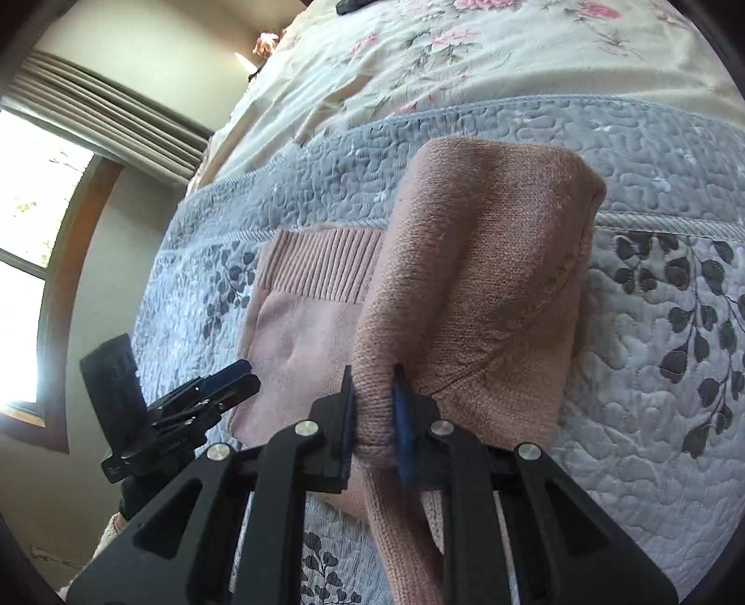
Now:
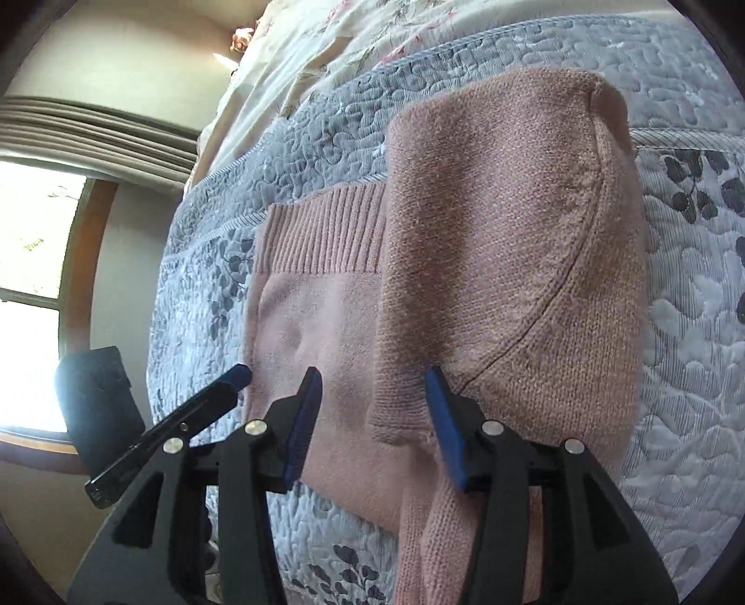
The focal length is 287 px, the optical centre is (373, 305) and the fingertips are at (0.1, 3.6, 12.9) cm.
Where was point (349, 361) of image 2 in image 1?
[334, 372]
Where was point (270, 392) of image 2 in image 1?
[261, 391]
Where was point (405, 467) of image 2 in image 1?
[366, 461]
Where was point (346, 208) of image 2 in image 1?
[346, 246]
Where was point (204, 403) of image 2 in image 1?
[229, 395]
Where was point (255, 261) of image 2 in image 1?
[257, 276]
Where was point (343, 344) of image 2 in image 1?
[330, 358]
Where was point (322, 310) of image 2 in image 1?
[315, 328]
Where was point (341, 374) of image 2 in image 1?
[326, 382]
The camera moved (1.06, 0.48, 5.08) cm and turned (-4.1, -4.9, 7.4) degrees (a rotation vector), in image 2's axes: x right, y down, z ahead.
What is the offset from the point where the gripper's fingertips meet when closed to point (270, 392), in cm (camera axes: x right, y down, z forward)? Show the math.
In image 1: (261, 391)
Lens distortion: too large to triangulate
Depth: about 26.7 cm
Right of the camera: about -10.4 cm
Down from the camera: about 8.8 cm
From the fingertips = (right, down, depth) - fingertips = (-10.4, 8.8, 26.7) - (0.1, 3.6, 12.9) = (-10.5, 5.2, 13.8) cm
Would closing now pinch that exact spot? no
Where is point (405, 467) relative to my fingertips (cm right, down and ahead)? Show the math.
In image 1: (366, 461)
Lens distortion: large, but it mostly cancels out here
Without the rotation = (366, 461) rotated by (4.1, 4.9, -7.4) degrees = (409, 434)
Parallax in y = 434 - 467 = -33 px
Pixels from centre = 434 - 305 = 129 px
Depth = (focal length * move down - pixels from centre * move ahead) / parallax = (287 * 0.48 - 129 * 5.08) / (-33) = (137.76 - 655.32) / (-33) = -517.56 / (-33) = 15.7 cm
Right of the camera: about 2.0 cm
Down from the camera: about 10.1 cm
From the fingertips = (right, down, depth) - fingertips = (2.0, 10.1, 15.7) - (0.1, 3.6, 12.9) = (1.9, 6.5, 2.8) cm
Would closing now pinch that exact spot? no
